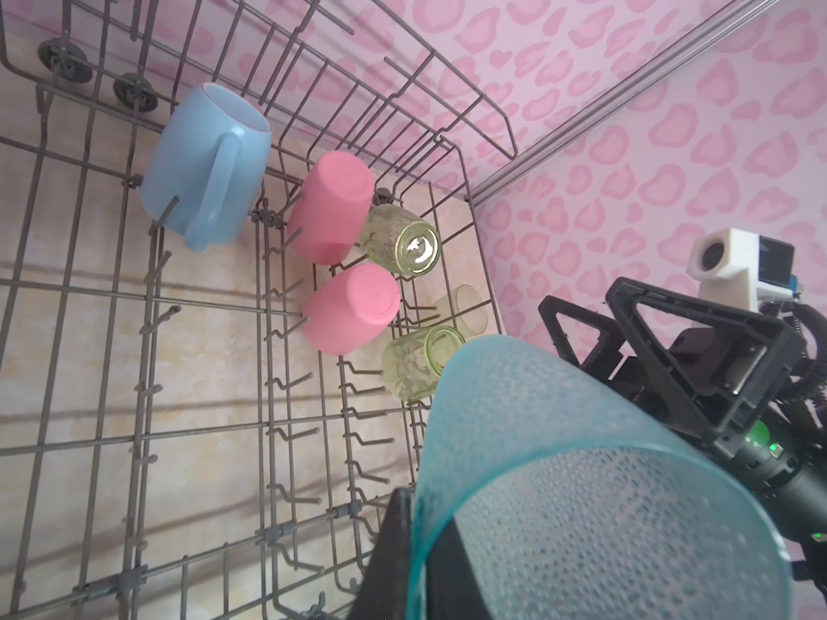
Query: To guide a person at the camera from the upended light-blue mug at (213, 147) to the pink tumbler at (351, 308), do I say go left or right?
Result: right
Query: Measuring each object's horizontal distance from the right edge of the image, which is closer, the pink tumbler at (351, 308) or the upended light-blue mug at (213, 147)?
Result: the pink tumbler
